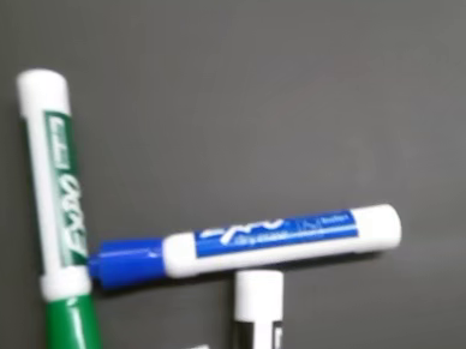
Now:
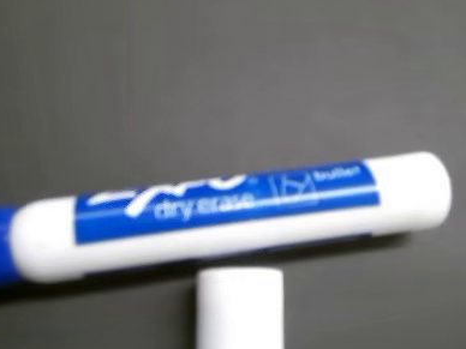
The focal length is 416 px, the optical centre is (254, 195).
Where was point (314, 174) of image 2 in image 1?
[321, 219]
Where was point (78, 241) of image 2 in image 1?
[197, 256]
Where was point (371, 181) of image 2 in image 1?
[354, 222]
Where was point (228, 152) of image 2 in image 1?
[272, 202]
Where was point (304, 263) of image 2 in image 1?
[317, 268]
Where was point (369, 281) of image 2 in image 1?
[356, 279]
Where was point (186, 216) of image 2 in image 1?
[252, 243]
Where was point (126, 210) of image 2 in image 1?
[221, 240]
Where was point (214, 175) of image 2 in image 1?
[263, 216]
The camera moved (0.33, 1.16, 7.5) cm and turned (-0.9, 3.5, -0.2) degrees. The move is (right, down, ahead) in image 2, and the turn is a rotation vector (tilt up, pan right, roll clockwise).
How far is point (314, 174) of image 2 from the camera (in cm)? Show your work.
Match in image 1: (321, 219)
Lens distortion: small
Corrected for the turn = (321, 219) rotated by (0.9, -3.5, 0.2) degrees = (295, 212)
Parallax in y = 212 - 174 = 38 px
Pixels from centre = 212 - 195 = 17 px
Depth = (focal length · move down - pixels from centre · move ahead) / parallax = (416 · 1.16 - 17 · 7.5) / 38 = (482.56 - 127.5) / 38 = 355.06 / 38 = 9.3 cm
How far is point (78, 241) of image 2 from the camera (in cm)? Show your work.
Match in image 1: (197, 256)
Lens distortion: small
Corrected for the turn = (197, 256) rotated by (0.9, -3.5, 0.2) degrees = (171, 250)
Parallax in x = 171 - 78 = 93 px
Pixels from centre = 171 - 254 = -83 px
Depth = (focal length · move right - pixels from centre · move ahead) / parallax = (416 · 0.33 - (-83) · 7.5) / 93 = (137.28 - (-622.5)) / 93 = 759.78 / 93 = 8.2 cm
